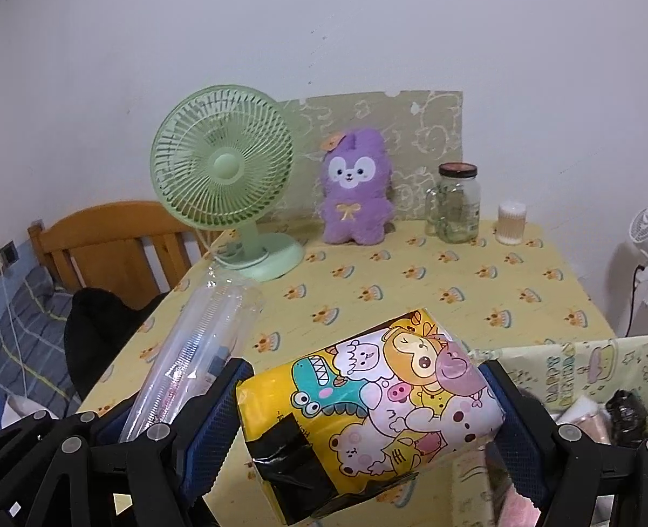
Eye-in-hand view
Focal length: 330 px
- Can the camera see the counter right now? Answer yes or no.
- yes
- Find a cartoon-printed tissue pack and give the pixel.
- (372, 408)
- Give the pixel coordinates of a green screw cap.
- not visible
